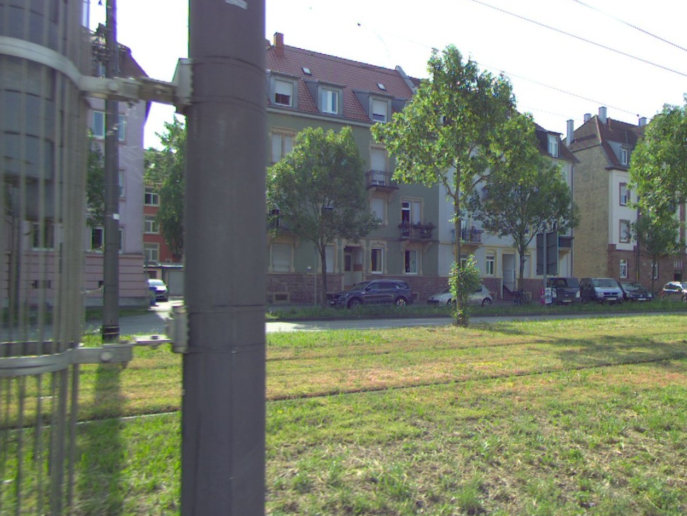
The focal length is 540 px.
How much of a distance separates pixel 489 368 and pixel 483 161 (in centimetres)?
941

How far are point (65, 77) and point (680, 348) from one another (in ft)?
34.9

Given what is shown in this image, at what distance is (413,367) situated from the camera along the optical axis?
7713 mm

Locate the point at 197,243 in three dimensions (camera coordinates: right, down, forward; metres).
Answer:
(-0.52, -0.05, 2.02)

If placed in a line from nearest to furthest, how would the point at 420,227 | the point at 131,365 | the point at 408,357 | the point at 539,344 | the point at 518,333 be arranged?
the point at 131,365, the point at 408,357, the point at 539,344, the point at 518,333, the point at 420,227

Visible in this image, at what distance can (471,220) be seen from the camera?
4209 cm

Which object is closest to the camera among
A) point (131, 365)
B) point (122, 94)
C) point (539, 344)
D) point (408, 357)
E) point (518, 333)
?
point (122, 94)

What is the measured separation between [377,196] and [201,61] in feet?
122

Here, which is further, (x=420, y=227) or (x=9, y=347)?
(x=420, y=227)

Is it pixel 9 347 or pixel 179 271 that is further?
pixel 9 347

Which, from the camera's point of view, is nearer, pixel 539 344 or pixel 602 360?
pixel 602 360

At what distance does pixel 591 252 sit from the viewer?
166ft

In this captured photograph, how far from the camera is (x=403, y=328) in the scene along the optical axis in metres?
13.8

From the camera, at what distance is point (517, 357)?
339 inches

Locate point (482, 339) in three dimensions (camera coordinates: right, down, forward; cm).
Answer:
(297, 168, 1123)

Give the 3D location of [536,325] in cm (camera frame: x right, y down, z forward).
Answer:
(540, 182, 1456)

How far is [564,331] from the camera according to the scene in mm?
12563

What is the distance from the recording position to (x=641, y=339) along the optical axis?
10.6 meters

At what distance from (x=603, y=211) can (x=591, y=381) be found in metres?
48.6

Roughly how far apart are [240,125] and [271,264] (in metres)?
33.9

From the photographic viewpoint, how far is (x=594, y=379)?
646 cm

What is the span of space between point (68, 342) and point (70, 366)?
3654mm

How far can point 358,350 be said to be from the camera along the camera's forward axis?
31.6ft
